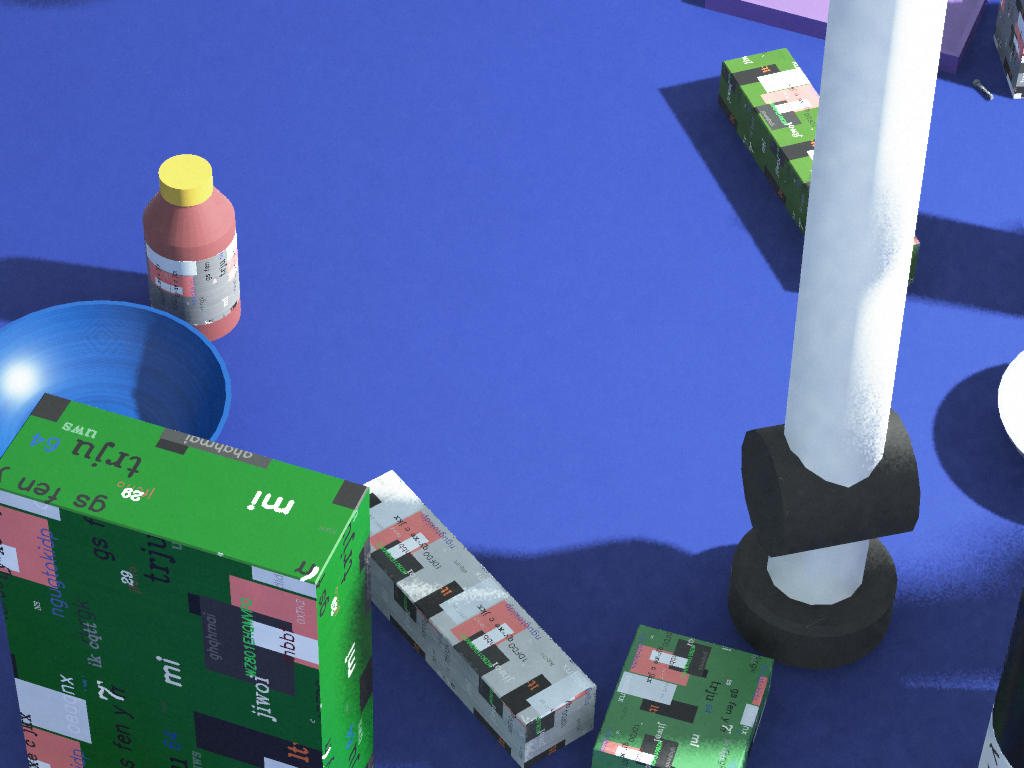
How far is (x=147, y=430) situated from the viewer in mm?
1256

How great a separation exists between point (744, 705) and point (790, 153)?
1.401 feet

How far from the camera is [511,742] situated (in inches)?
54.81

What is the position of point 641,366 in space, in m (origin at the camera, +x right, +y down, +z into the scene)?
(0.076, -0.010, 1.601)

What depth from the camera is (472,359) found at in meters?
1.601

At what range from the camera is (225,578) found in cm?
121.4

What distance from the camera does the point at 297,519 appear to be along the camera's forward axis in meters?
1.220

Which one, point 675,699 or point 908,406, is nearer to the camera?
point 675,699

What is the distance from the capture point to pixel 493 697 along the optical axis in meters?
1.387

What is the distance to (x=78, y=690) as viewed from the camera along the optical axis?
4.326ft

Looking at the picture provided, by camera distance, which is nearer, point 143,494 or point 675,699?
point 143,494

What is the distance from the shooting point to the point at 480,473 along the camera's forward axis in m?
1.538

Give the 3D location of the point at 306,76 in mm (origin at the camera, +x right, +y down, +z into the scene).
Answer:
(-134, -201, 1779)

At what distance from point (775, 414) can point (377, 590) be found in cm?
27.1

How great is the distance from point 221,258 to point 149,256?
0.042 m

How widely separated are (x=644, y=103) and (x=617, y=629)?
1.445ft

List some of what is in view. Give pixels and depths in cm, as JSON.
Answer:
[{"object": "box", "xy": [473, 629], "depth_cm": 141.0}]
